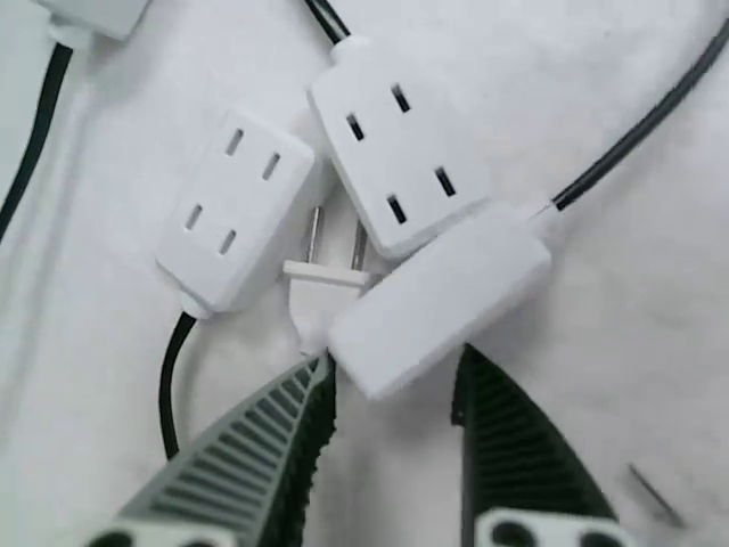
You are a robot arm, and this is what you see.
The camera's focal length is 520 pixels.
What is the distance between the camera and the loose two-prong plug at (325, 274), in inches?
Approximately 4.8 in

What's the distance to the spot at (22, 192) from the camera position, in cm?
Approximately 15.5 cm

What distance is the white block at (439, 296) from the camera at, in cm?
Approximately 10.7 cm

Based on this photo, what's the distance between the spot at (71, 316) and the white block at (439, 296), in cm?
Approximately 11.1 cm

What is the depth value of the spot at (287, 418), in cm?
Approximately 10.4 cm

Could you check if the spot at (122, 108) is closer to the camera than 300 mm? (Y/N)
Y

